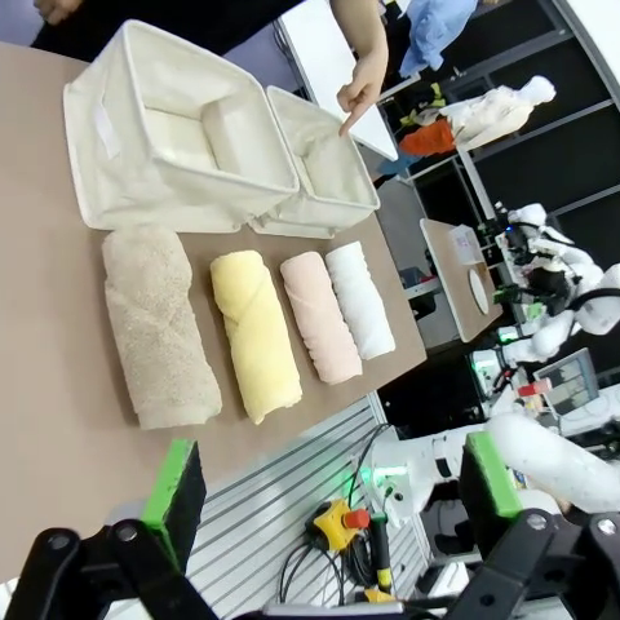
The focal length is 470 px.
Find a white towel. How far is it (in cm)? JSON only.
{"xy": [359, 300], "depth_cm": 86.7}
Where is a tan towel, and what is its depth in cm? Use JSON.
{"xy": [169, 380], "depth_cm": 42.1}
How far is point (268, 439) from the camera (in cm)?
61.2
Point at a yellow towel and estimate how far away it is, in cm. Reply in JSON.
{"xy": [247, 302], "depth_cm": 58.4}
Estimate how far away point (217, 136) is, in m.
0.684
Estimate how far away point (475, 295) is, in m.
2.403
